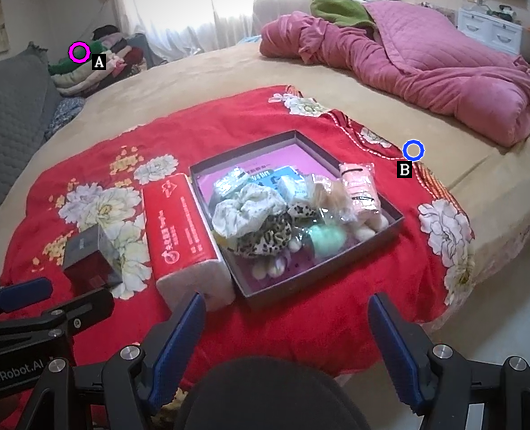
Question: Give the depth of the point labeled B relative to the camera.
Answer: 493 mm

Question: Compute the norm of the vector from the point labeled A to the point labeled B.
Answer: 2160 mm

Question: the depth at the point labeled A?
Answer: 1409 mm

